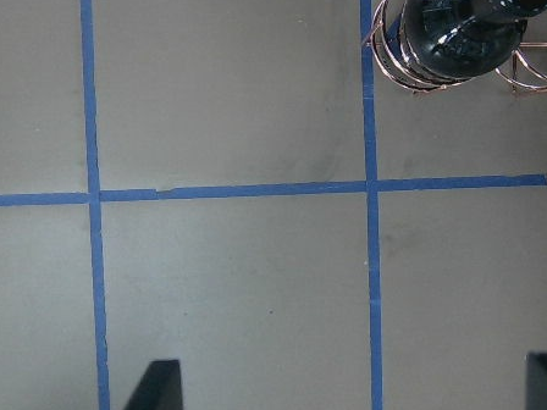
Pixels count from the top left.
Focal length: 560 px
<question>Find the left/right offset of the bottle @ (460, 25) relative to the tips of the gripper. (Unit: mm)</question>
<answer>71 millimeters right.</answer>
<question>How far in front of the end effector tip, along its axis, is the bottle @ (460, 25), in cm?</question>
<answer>About 16.1 centimeters along the axis.</answer>
